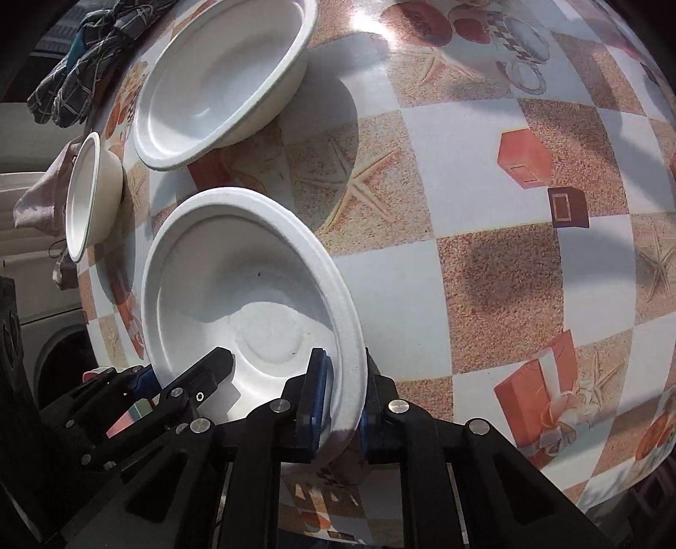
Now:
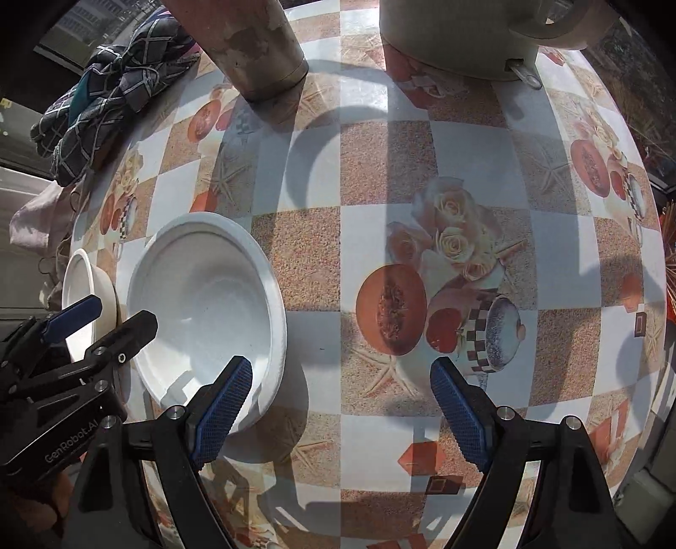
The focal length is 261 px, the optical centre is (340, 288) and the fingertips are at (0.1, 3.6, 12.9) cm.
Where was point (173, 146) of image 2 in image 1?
[176, 35]
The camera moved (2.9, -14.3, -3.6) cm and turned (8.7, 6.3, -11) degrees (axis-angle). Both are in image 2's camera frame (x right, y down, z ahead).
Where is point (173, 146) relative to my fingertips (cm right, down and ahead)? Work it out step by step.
Match in image 1: (176, 35)
Lens distortion: too large to triangulate
Depth ≈ 19.6 cm
Right of the camera ≈ -17.0 cm
Down from the camera ≈ -14.5 cm
Offset = (right, down, depth) - fingertips = (-17.0, -14.5, 19.6) - (0.1, 3.6, 12.9) = (-17.1, -18.1, 6.7) cm
Between the fingers? no
